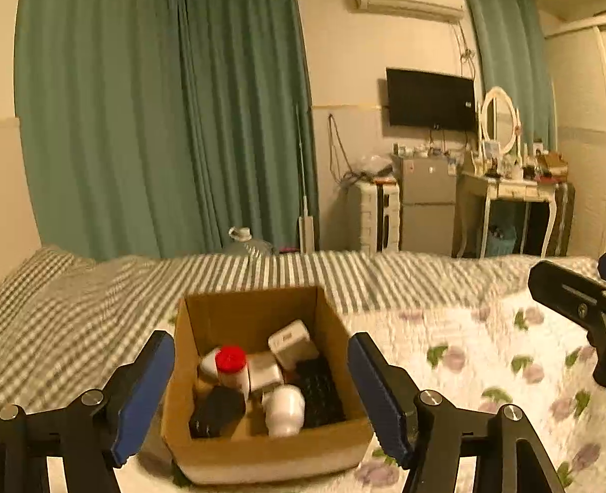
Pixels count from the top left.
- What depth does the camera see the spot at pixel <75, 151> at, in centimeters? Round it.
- Somewhere near 93 cm.
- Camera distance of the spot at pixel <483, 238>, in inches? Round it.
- About 75 in from the camera.
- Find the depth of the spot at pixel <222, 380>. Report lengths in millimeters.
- The depth is 320 mm.
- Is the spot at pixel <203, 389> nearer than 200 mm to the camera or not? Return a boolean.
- False
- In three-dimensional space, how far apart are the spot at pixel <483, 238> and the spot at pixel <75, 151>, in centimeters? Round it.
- Around 238 cm, point to point.
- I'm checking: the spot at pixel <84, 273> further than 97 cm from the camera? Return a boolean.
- False
